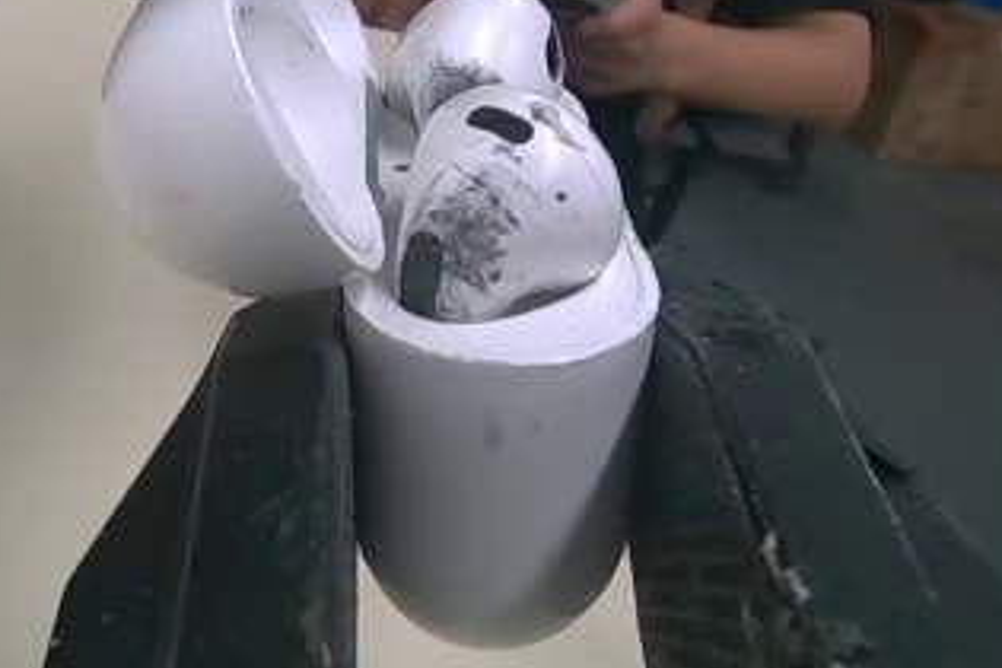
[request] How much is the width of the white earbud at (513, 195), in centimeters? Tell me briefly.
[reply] The physical width of the white earbud at (513, 195) comes out to 1.4 centimeters.
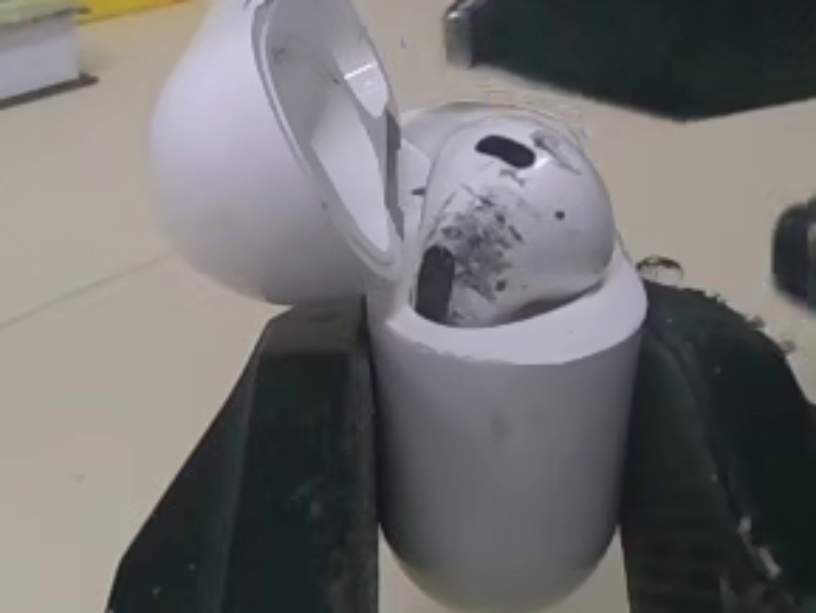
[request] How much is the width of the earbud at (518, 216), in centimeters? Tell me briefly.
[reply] The physical width of the earbud at (518, 216) comes out to 1.4 centimeters.
